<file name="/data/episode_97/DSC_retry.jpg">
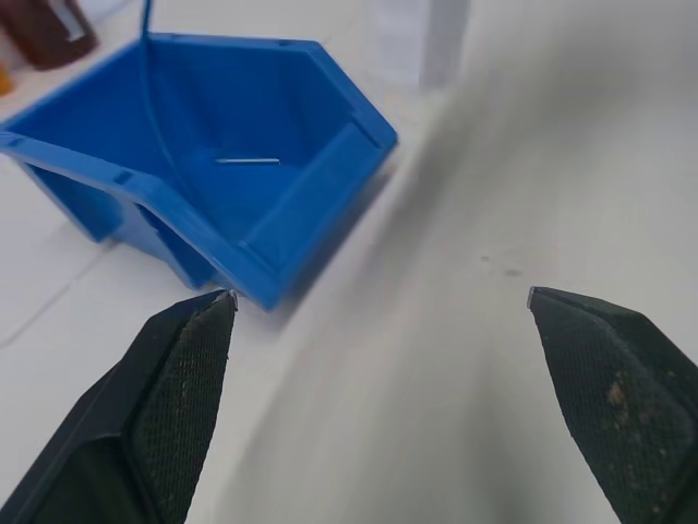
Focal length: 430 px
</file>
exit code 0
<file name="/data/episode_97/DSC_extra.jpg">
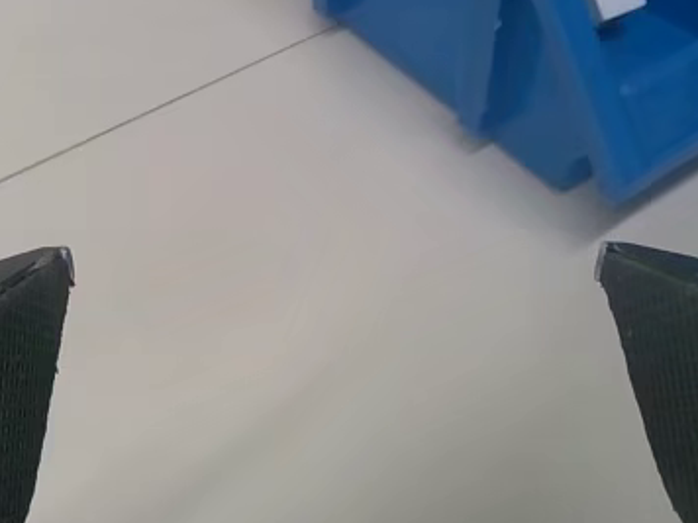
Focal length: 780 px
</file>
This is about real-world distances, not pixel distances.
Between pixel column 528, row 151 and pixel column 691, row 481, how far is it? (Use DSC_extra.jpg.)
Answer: Around 7.1 inches.
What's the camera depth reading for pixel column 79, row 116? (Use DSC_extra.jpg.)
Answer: It's roughly 10.7 inches from the lens.
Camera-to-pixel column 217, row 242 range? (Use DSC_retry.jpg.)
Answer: Around 6.4 inches.
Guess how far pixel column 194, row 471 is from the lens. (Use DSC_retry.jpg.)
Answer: Approximately 2.9 inches.
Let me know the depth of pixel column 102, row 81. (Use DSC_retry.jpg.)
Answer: Roughly 9.4 inches.
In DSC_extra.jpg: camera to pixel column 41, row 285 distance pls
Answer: Estimated at 3.5 inches.
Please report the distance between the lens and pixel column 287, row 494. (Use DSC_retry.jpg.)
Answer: Somewhere near 5.7 inches.
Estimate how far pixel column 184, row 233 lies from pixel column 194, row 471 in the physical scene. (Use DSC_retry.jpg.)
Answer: Somewhere around 4.0 inches.
